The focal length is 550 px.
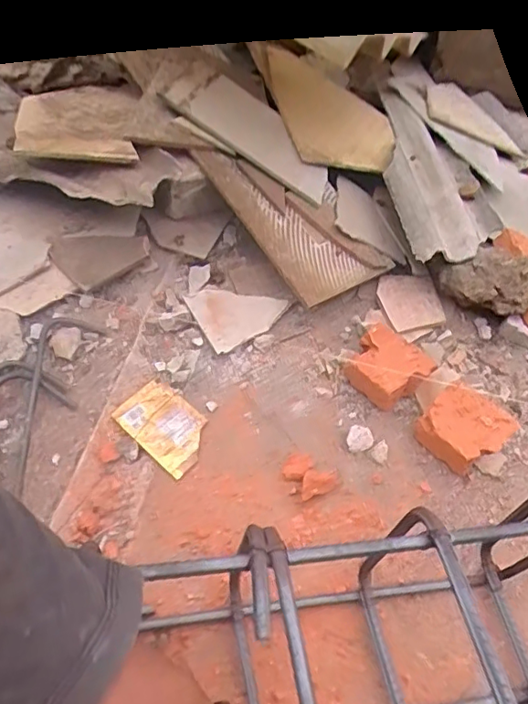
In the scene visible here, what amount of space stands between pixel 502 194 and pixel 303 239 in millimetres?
333

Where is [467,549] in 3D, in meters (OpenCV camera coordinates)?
(0.208, 0.202, 0.563)

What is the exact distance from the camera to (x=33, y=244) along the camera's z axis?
26.84 inches

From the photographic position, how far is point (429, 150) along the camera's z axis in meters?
0.833

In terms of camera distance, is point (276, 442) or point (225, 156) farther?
point (225, 156)

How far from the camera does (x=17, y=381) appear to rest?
602 mm

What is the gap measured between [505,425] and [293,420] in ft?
0.759

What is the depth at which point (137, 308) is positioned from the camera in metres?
0.686

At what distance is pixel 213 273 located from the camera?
0.725 metres

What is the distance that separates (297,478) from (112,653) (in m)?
0.344

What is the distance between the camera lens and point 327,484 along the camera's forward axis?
574 millimetres

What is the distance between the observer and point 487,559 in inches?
21.46

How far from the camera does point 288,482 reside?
58.1 centimetres

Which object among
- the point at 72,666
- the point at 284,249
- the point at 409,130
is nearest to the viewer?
the point at 72,666

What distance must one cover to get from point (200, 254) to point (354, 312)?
8.63 inches

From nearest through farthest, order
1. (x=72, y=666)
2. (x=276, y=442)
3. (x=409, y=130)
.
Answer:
1. (x=72, y=666)
2. (x=276, y=442)
3. (x=409, y=130)

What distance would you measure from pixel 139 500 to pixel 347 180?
0.521m

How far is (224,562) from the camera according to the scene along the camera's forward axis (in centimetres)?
34.9

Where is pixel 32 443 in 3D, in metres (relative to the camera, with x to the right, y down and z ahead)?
(-0.241, 0.096, 0.573)

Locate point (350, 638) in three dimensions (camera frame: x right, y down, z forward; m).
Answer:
(0.080, 0.266, 0.512)

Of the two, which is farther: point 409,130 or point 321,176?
point 409,130

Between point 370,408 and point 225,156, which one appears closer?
point 370,408

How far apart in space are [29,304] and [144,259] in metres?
0.150
